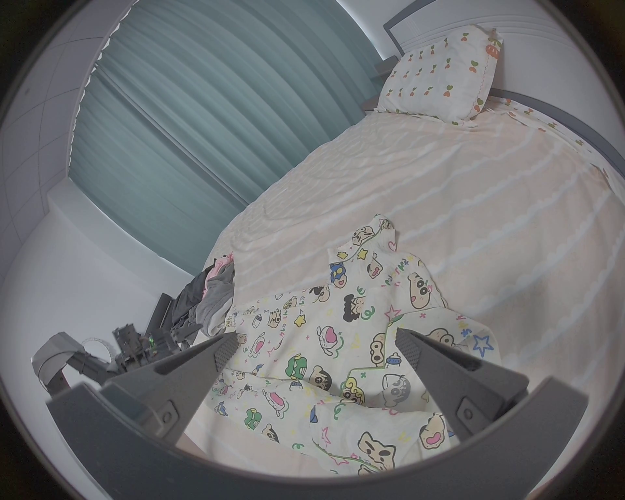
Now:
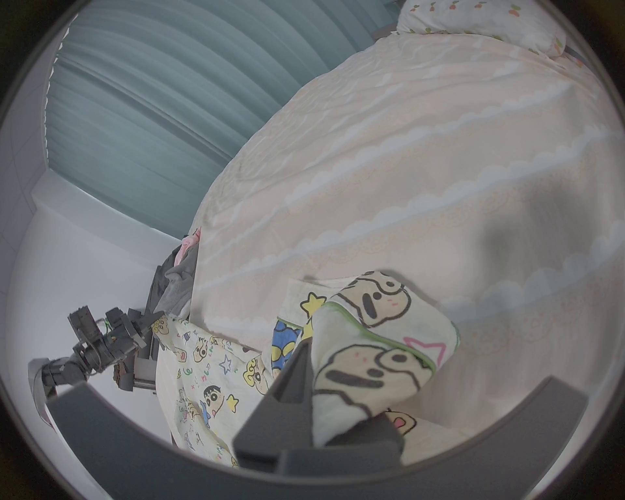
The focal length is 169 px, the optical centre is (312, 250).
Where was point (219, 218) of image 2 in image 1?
[255, 243]
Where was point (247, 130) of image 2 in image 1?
[262, 181]
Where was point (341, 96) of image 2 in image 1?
[340, 170]
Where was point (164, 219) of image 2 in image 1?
[175, 250]
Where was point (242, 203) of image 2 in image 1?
[281, 231]
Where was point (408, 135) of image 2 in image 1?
[370, 197]
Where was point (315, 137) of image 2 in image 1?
[327, 196]
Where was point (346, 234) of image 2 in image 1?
[346, 235]
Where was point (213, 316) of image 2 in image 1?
[267, 292]
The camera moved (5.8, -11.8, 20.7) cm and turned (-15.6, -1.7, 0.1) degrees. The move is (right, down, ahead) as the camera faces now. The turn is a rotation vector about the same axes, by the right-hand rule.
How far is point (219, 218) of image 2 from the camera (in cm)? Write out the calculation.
In image 1: (255, 243)
Lens distortion: too large to triangulate
Depth ≈ 46.7 cm
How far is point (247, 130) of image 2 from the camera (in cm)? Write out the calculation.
In image 1: (262, 181)
Lens distortion: too large to triangulate
Depth ≈ 103.4 cm
